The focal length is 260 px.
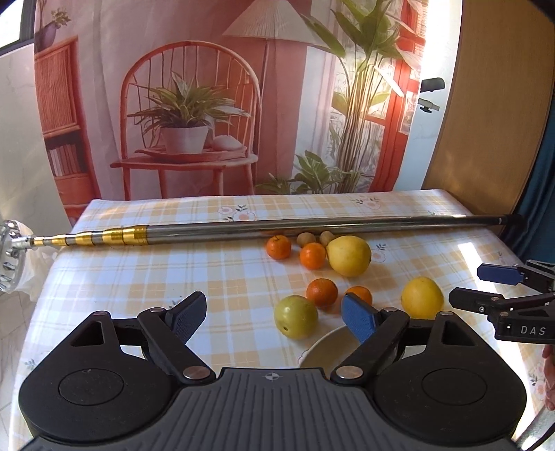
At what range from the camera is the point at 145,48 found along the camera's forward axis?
48.4 centimetres

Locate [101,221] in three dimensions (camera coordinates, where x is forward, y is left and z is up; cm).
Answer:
(39.9, 31.0, 2.4)

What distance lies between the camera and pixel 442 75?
0.681 metres

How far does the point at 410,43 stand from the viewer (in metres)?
0.538

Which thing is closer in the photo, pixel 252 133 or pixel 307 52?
pixel 307 52

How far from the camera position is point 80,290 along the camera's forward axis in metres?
0.277

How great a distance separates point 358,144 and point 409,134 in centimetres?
19.6

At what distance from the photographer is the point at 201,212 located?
44.3 centimetres

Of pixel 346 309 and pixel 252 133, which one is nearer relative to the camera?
pixel 346 309

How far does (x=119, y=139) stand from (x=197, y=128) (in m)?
0.242

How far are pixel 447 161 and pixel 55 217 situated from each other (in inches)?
57.88

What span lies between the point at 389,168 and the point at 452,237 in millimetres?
430

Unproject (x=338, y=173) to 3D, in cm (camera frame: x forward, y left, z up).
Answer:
(80.5, -21.1, 19.5)

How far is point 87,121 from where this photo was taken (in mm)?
568

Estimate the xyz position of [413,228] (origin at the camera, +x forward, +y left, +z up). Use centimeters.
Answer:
(43.3, -26.4, 1.2)

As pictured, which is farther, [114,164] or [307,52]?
[114,164]

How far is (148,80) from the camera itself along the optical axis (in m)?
0.547

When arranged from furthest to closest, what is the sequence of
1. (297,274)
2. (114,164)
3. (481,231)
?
(114,164)
(481,231)
(297,274)

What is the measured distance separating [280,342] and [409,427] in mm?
238

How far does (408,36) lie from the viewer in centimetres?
52.3

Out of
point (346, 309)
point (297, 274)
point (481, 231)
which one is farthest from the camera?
point (481, 231)

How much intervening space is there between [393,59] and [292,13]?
32.4cm

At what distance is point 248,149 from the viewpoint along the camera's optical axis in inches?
28.78
